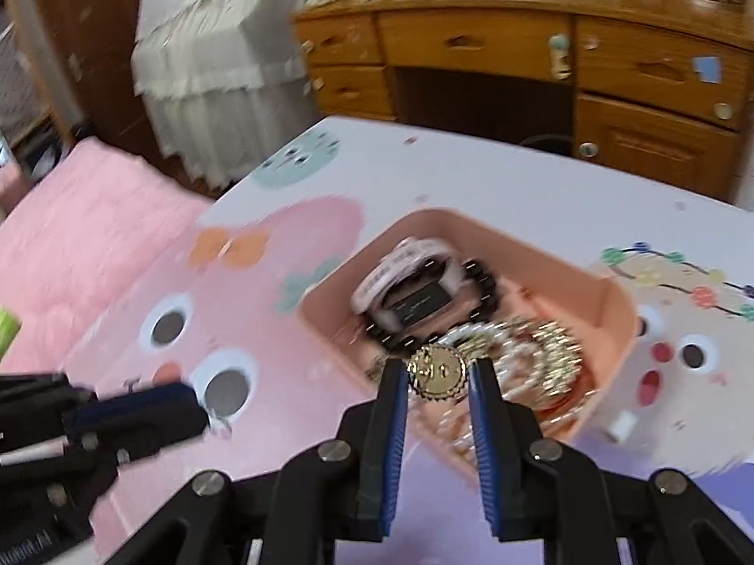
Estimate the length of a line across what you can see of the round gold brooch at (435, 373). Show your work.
Real span ~ 1.9 cm
Edge pixels: (435, 401), (437, 343)
Apparent span = sqrt((437 - 435)**2 + (401 - 343)**2) = 58 px
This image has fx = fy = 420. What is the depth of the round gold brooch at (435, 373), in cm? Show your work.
Distance from the camera = focal length * real span / apparent span = 420 * 1.9 / 58 = 13.8 cm
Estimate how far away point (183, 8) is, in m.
1.256
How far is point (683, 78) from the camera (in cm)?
58.6
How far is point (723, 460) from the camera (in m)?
0.174
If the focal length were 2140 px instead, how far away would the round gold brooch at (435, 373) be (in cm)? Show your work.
Distance from the camera = focal length * real span / apparent span = 2140 * 1.9 / 58 = 70.1 cm
